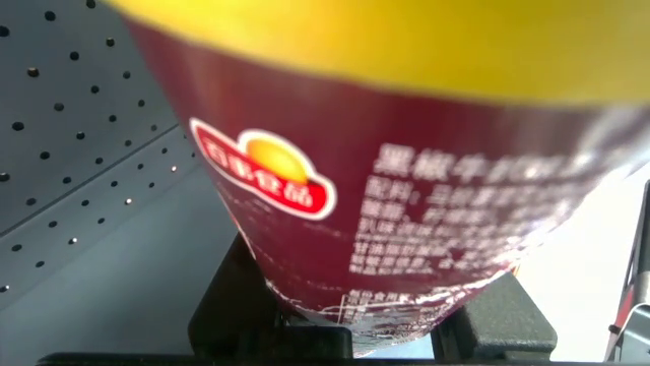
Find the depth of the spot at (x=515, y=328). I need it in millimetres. 64 millimetres
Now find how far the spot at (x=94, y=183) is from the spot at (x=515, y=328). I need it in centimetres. 29.5 centimetres
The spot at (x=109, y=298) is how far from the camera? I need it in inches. 11.9 inches
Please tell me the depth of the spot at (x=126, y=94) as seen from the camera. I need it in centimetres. 25.2 centimetres
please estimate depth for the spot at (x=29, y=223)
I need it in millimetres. 237 millimetres
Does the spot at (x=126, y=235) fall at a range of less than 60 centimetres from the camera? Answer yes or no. yes
